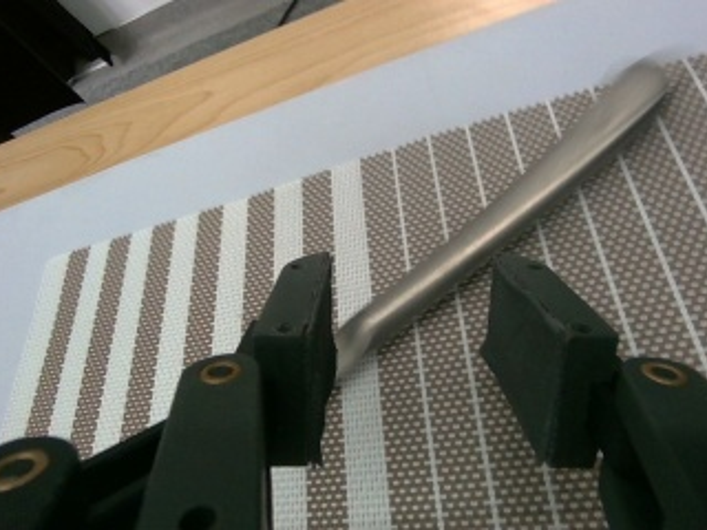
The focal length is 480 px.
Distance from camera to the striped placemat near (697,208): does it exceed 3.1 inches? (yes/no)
yes
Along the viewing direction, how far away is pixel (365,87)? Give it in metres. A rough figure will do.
roughly 0.19 metres
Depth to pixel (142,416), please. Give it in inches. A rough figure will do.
roughly 6 inches
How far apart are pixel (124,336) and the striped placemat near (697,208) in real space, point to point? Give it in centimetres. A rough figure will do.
roughly 19 centimetres
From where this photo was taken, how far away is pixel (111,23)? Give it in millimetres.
roughly 1672 millimetres
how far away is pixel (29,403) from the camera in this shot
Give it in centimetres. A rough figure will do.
roughly 19 centimetres
